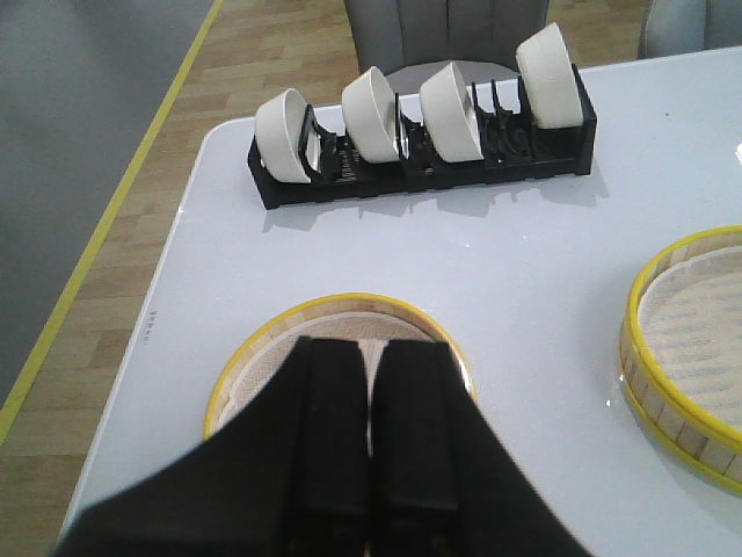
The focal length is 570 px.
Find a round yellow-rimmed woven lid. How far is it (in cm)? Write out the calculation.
Position in the image: (681, 331)
Opposite edges: (680, 240), (680, 457)
Apparent span = 457 − 240 = 217 px
Actual span ≈ 18.2 cm
Depth = focal length × actual span / apparent span = 570 × 18.2 / 217 = 47.8 cm
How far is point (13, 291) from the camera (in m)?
1.642
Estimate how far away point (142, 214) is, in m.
2.096
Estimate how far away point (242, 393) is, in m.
0.507
